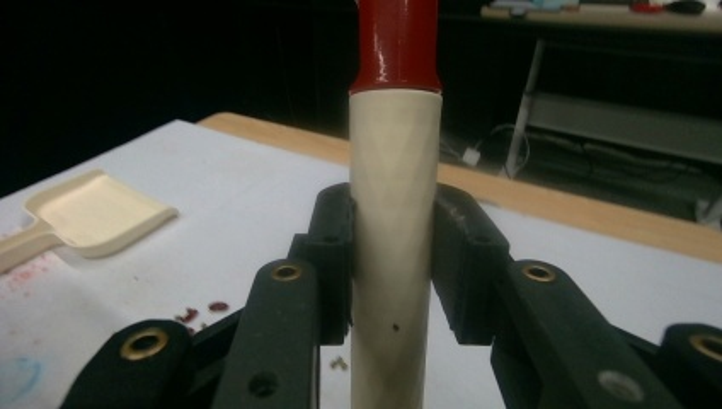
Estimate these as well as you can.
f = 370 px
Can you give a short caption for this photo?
A black gripper holds a two-tone cylindrical handle above a white-covered table with a dustpan and scattered bits on it.
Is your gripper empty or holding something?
It is holding an upright cylindrical object between its two fingers.
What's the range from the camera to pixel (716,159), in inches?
52.0 inches
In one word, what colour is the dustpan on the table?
Cream
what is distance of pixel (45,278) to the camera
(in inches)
14.2 inches
